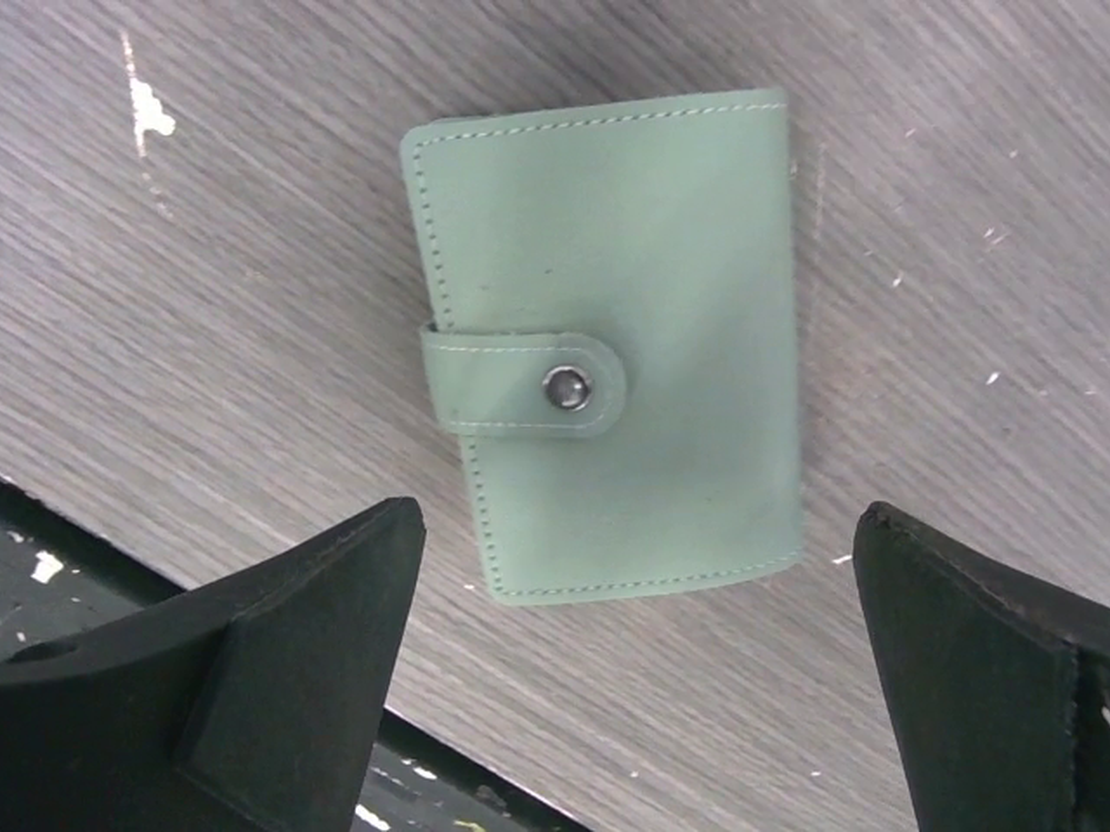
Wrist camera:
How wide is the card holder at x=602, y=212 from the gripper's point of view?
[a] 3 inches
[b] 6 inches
[a] 3 inches
